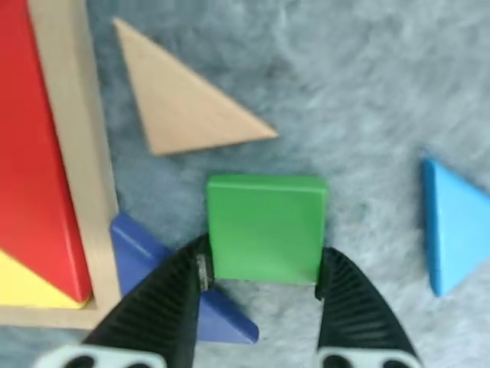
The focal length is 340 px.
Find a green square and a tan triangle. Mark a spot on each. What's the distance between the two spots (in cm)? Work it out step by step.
Green square: at (266, 228), depth ≈ 10.3 cm
Tan triangle: at (180, 111), depth ≈ 8.9 cm
Offset across the image ≈ 3.9 cm
Depth offset = 10.3 - 8.9 = 1.4 cm
Total distance = sqrt(offset across the image^2 + depth offset^2) = sqrt(3.9^2 + 1.4^2) = 4.1 cm
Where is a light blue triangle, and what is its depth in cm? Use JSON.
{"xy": [453, 225], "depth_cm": 10.2}
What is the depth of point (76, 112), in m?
0.09
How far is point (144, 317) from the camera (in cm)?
8.5
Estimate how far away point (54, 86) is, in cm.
8.7
